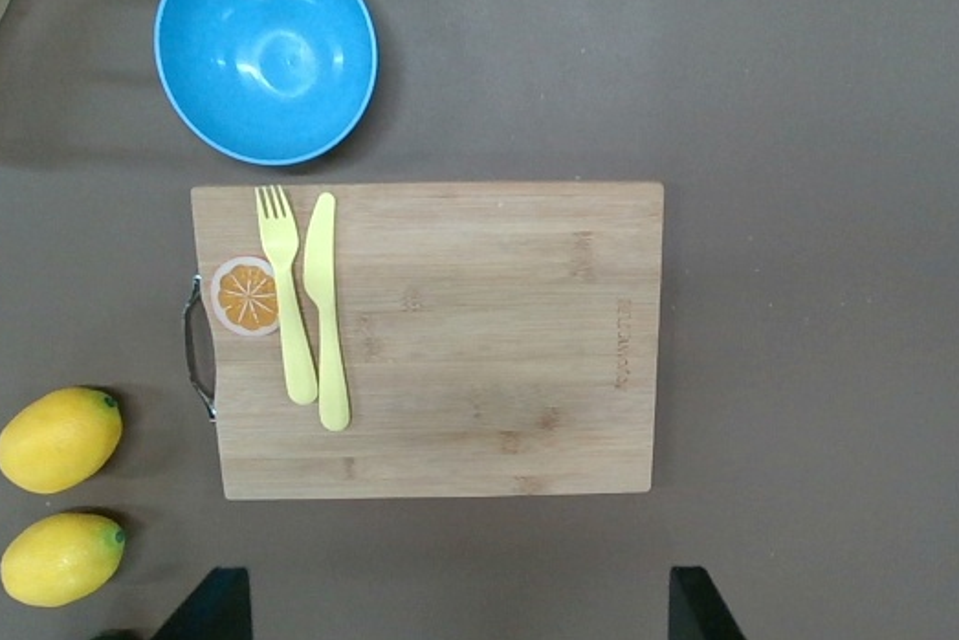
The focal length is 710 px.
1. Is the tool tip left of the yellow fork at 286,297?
no
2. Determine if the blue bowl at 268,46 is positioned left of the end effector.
yes
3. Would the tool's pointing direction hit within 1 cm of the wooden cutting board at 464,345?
no
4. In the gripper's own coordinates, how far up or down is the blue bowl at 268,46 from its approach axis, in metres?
Move the gripper 0.211 m up.
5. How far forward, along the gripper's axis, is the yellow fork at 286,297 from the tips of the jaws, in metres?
About 0.340 m.
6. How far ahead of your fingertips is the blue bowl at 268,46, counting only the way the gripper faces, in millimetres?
320 mm more.
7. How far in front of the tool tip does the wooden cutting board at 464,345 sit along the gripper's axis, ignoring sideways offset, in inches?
The wooden cutting board at 464,345 is 14.0 in ahead.
